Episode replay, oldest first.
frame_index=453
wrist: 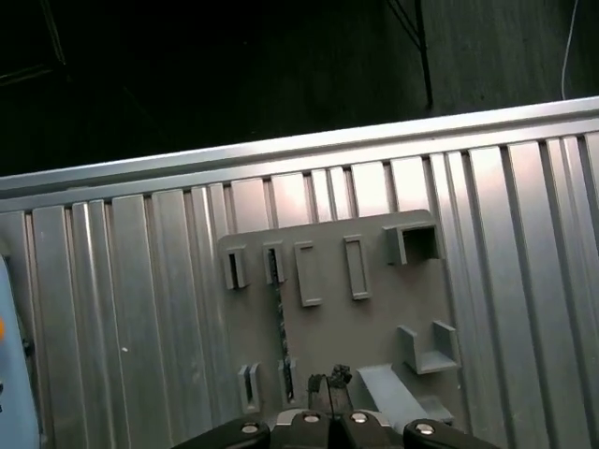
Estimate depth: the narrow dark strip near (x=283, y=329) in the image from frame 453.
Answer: 0.347 meters
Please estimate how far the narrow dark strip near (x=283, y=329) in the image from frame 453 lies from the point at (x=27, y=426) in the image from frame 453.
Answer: 0.234 meters
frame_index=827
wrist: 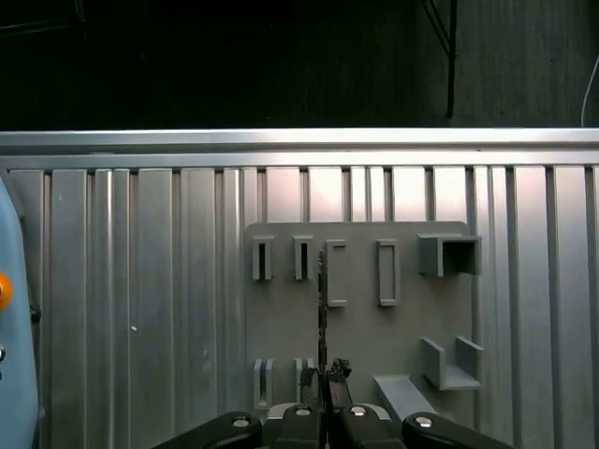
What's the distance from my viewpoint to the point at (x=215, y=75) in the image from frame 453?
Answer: 1.215 meters
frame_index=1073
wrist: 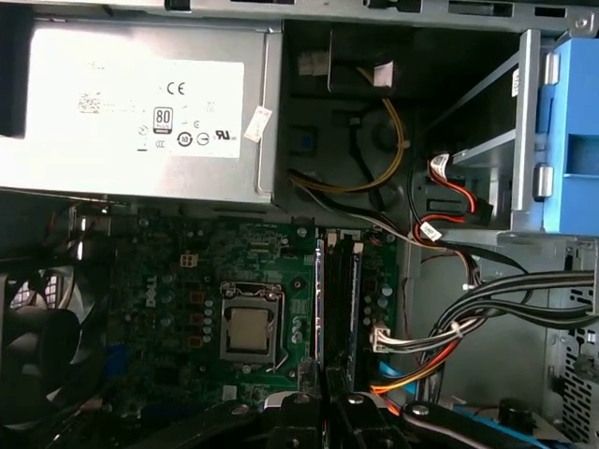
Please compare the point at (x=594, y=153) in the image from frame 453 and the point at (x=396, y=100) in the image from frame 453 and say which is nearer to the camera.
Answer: the point at (x=594, y=153) in the image from frame 453
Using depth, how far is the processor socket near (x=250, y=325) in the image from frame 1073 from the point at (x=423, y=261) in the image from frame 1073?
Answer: 0.155 meters
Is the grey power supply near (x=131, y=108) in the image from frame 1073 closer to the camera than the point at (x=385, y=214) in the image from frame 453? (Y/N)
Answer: Y
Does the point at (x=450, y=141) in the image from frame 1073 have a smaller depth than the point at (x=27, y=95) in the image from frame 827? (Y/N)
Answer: Y
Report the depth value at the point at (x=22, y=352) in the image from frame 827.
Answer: 0.297 meters
